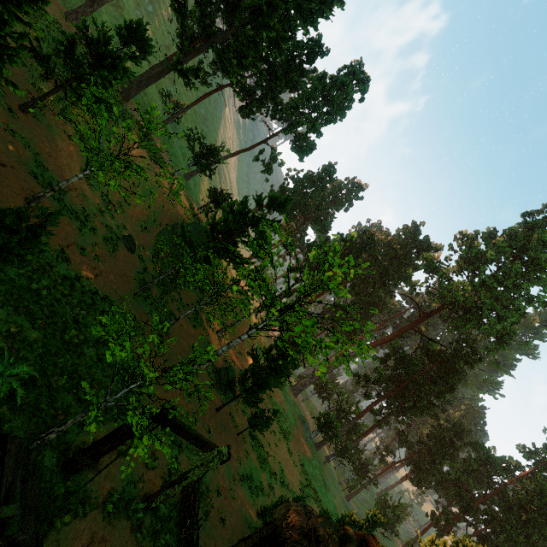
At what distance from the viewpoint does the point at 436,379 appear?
4172 cm

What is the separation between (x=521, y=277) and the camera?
149ft

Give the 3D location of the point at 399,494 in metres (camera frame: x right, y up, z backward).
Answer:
(34.97, -61.29, -75.88)

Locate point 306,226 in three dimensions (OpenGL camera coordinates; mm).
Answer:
(7170, 10150, -59594)

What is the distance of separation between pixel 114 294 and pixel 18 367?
9.15 m

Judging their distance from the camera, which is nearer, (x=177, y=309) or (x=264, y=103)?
(x=177, y=309)

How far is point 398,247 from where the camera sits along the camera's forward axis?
5203cm

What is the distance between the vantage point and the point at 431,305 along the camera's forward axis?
6241 centimetres

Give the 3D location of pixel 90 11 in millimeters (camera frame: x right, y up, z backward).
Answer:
(-17093, 24424, -25500)

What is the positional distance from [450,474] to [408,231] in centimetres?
4239

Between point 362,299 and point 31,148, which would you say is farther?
point 362,299

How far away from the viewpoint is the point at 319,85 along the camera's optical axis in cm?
3738

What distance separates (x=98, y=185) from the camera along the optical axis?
2158 cm

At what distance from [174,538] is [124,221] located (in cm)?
2244

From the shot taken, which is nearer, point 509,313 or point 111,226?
point 111,226

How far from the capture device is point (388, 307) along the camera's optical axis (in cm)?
5497

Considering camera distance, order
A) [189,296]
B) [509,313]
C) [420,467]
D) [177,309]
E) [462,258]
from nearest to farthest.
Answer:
[177,309] < [189,296] < [509,313] < [462,258] < [420,467]

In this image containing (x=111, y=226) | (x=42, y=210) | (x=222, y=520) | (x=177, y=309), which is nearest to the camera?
(x=42, y=210)

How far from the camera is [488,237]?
45.7 meters

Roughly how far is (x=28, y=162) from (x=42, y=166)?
2.92 ft

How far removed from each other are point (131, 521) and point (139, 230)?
73.6 feet

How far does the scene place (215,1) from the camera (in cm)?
3102

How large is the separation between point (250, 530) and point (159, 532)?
9042 millimetres
